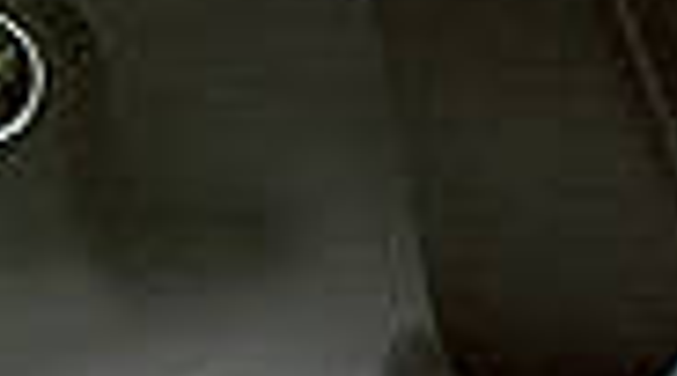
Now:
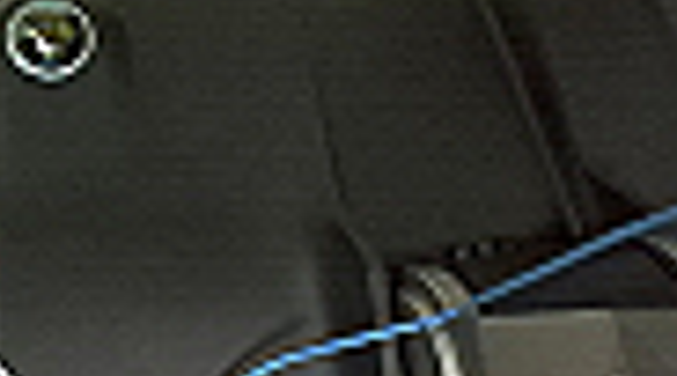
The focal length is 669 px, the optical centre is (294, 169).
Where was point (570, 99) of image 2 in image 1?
out of view
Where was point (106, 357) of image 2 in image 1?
out of view
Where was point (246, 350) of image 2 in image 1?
out of view
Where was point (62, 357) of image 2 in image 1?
out of view
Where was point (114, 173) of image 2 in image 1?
[77, 305]
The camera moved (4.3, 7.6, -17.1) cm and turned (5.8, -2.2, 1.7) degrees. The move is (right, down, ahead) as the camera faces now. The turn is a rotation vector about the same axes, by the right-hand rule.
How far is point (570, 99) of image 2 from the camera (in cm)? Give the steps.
In image 1: out of view, so can't triangulate
Estimated depth ≈ 50.4 cm
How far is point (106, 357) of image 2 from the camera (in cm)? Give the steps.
In image 1: out of view, so can't triangulate
Estimated depth ≈ 38.7 cm
